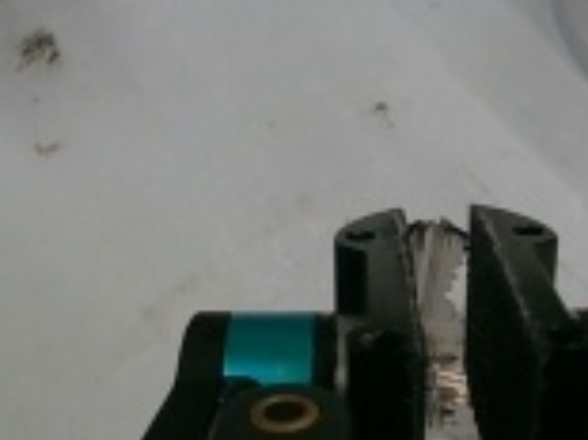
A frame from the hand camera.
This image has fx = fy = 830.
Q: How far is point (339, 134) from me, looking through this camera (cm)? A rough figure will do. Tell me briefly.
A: 33 centimeters.
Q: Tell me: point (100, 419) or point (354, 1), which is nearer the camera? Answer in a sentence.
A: I'd say point (100, 419).
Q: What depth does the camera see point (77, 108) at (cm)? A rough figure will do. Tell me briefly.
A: Maybe 35 centimeters.
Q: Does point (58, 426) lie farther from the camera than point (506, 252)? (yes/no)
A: Yes.
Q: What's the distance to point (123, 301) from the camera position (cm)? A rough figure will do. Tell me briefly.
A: Somewhere near 30 centimeters.
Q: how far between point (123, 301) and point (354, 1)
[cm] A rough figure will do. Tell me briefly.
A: Roughly 16 centimeters.
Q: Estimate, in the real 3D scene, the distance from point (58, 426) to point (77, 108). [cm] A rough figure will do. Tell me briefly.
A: 14 centimeters or so.
